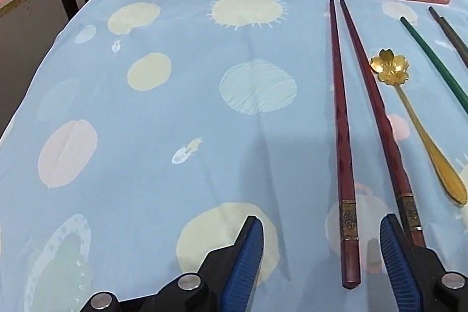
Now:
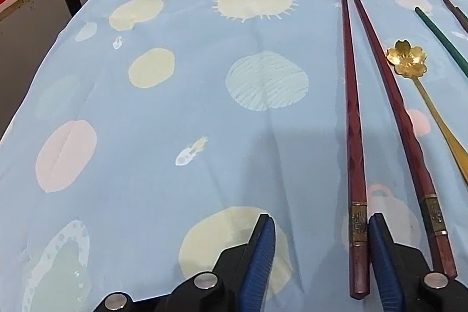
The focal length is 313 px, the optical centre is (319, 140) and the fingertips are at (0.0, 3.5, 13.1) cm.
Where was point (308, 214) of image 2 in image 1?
[297, 211]
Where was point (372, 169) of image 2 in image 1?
[357, 171]
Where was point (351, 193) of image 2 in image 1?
[341, 193]
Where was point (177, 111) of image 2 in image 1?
[173, 114]
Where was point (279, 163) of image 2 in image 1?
[268, 164]
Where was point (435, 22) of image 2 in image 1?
[419, 31]
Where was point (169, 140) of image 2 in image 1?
[165, 141]
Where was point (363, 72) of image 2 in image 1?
[349, 79]
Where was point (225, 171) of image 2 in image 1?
[218, 170]
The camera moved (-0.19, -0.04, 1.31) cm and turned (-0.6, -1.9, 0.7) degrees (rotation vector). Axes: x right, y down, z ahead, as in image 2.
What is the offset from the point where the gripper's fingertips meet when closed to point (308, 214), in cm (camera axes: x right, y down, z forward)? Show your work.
In image 1: (297, 211)
Lens distortion: small
Corrected for the turn = (297, 211) rotated by (0.6, 1.9, -0.7) degrees = (308, 208)
Disparity in y = 208 - 214 = -6 px, too small to triangulate
Depth ~ 13.1 cm
Right of the camera = (x - centre x) * depth / focal length = (308 - 319) * 13.1 / 313 = -0.5 cm
Down from the camera = (y - centre y) * depth / focal length = (214 - 140) * 13.1 / 313 = 3.1 cm
From the fingertips = (right, down, depth) - fingertips = (-0.5, 3.1, 13.1) - (0.0, 3.5, 13.1) = (-0.5, -0.4, 0.0) cm
Would closing now pinch that exact spot? yes
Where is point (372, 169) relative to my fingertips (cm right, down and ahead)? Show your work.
In image 1: (357, 171)
Lens distortion: small
Corrected for the turn = (357, 171) rotated by (0.6, 1.9, -0.7) degrees = (368, 167)
Disparity in x = 368 - 372 = -4 px, too small to triangulate
Depth ~ 14.7 cm
Right of the camera = (x - centre x) * depth / focal length = (372 - 319) * 14.7 / 313 = 2.5 cm
Down from the camera = (y - centre y) * depth / focal length = (169 - 140) * 14.7 / 313 = 1.4 cm
From the fingertips = (right, down, depth) - fingertips = (2.5, 1.4, 14.7) - (0.0, 3.5, 13.1) = (2.5, -2.1, 1.6) cm
Would closing now pinch that exact spot? no
